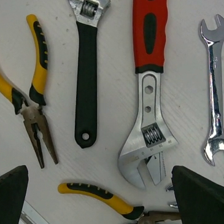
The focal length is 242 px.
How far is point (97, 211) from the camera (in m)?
0.271
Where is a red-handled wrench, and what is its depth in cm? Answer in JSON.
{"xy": [149, 77], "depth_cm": 24.9}
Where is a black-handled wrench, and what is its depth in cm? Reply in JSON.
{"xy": [85, 66], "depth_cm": 25.5}
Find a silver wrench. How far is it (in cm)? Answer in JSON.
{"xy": [215, 90], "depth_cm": 25.4}
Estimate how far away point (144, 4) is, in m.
0.242
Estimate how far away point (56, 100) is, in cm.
26.6
